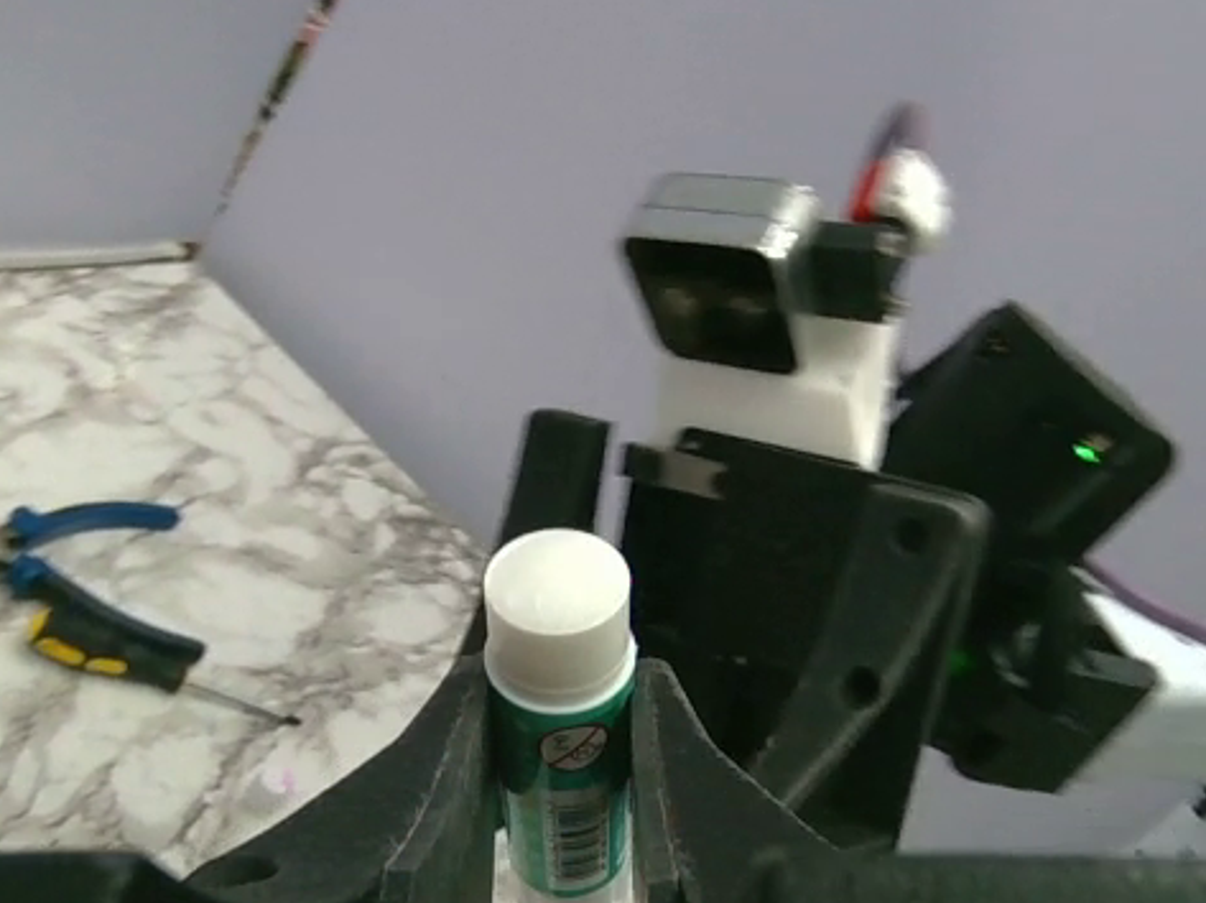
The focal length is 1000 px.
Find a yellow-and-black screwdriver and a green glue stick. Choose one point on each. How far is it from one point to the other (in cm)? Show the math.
Yellow-and-black screwdriver: pixel (80, 633), depth ≈ 52.3 cm
Green glue stick: pixel (562, 656), depth ≈ 12.0 cm
Difference across the image ≈ 27.6 cm
Depth difference = 52.3 - 12.0 = 40.3 cm
Total distance = √(difference across the image² + depth difference²) = √(27.6² + 40.3²) = 48.8 cm
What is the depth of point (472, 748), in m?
0.116
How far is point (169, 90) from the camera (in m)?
0.759
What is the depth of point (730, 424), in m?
0.249
